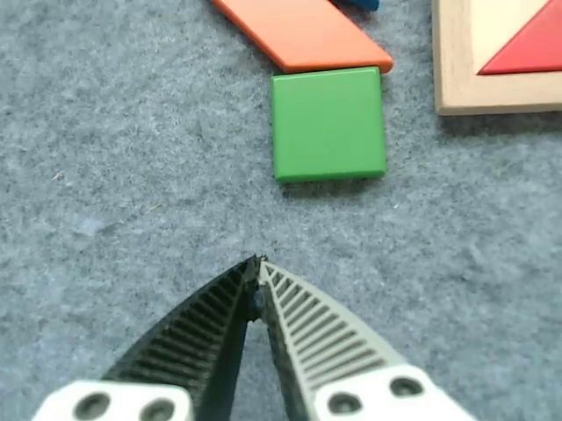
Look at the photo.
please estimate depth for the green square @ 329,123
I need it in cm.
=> Around 12.4 cm.
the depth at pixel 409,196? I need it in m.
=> Around 0.129 m.
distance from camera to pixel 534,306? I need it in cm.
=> Around 12.1 cm.
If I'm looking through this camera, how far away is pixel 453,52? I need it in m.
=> Around 0.123 m.
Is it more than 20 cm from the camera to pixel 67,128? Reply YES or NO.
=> NO.
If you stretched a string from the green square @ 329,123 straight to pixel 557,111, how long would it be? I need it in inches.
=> Around 2.8 in.
